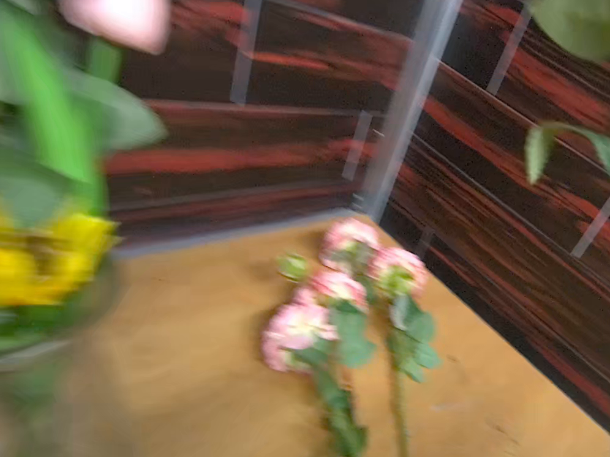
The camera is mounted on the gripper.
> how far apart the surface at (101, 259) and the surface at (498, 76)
538 millimetres
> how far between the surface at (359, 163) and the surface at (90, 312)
549 millimetres
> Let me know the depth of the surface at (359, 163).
711 millimetres
